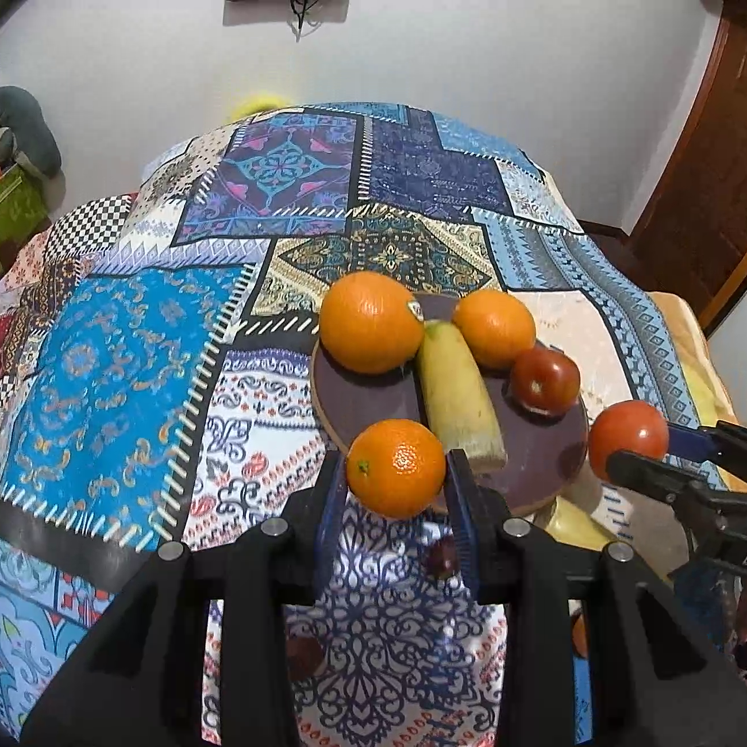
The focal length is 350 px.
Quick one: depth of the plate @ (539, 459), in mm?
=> 207 mm
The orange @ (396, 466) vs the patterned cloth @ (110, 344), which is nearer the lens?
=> The orange
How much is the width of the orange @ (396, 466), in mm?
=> 33 mm
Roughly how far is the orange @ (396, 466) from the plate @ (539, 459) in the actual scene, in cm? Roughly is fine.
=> 14 cm
